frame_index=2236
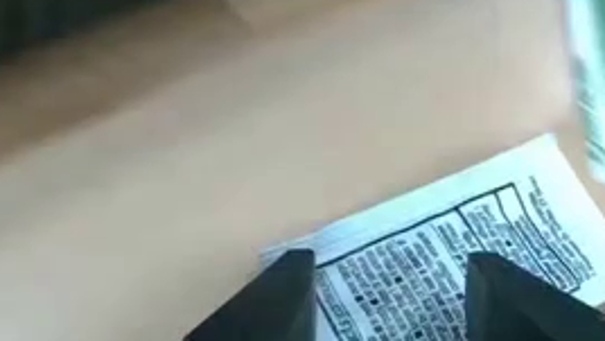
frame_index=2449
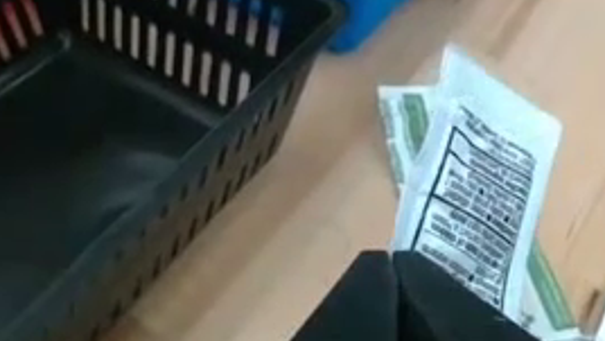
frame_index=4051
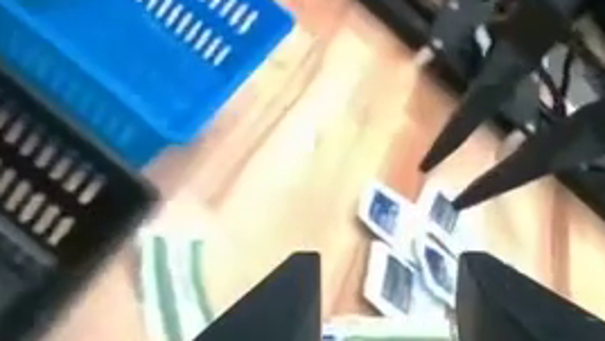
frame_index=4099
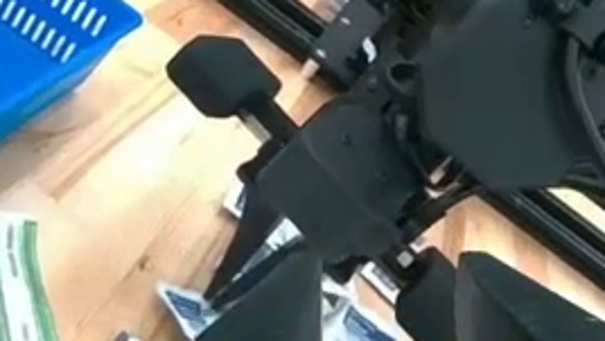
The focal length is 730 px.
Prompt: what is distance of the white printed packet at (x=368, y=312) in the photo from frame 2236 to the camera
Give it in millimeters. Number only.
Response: 115

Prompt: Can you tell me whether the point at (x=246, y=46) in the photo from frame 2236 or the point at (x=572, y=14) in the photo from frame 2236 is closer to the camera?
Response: point at (x=246, y=46) in the photo from frame 2236

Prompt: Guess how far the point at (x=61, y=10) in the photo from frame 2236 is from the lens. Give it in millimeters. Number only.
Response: 112

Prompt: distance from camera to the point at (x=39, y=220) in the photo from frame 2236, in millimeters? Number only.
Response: 110

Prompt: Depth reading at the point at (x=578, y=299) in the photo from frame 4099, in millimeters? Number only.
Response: 626

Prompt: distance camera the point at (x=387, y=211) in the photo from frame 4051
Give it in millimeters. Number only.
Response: 446

